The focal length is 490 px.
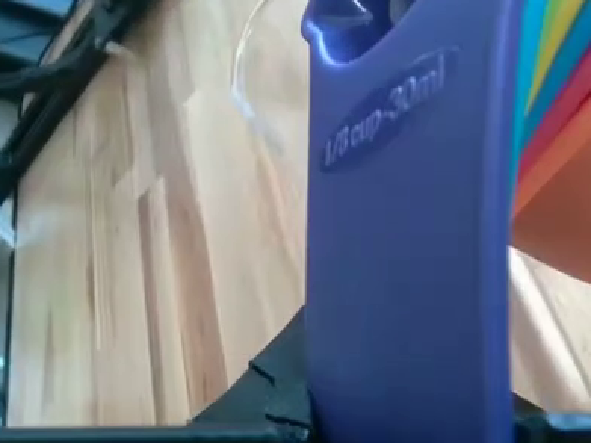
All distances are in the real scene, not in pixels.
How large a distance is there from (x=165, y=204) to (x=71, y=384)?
8.17 inches

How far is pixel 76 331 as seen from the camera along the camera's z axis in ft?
1.57

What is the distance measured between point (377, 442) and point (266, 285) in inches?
9.69

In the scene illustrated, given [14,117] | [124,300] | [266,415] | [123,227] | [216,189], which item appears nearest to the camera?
[266,415]

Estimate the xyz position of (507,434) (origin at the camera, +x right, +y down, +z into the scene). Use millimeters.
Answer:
(20, 20, 44)

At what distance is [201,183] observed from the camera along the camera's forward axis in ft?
1.24

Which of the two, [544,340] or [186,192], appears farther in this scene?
[186,192]

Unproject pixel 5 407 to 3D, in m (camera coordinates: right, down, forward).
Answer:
(-0.349, 0.224, 0.576)

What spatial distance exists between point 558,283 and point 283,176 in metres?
0.18

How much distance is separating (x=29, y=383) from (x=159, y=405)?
0.896 feet

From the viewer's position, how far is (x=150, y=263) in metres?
0.41

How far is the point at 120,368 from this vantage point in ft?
1.33

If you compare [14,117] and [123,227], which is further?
[14,117]

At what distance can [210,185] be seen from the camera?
0.37m

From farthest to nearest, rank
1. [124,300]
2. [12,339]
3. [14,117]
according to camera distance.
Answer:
[14,117]
[12,339]
[124,300]

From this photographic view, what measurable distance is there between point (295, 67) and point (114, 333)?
0.897ft

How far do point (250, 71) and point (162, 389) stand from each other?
24.4 cm

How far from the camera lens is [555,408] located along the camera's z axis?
0.18 m

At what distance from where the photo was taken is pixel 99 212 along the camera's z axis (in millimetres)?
502

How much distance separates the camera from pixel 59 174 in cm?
60.8

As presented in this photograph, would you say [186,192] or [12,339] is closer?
[186,192]

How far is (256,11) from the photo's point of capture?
37.8 centimetres

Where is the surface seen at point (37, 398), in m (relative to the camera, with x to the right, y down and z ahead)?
(-0.276, 0.189, 0.512)
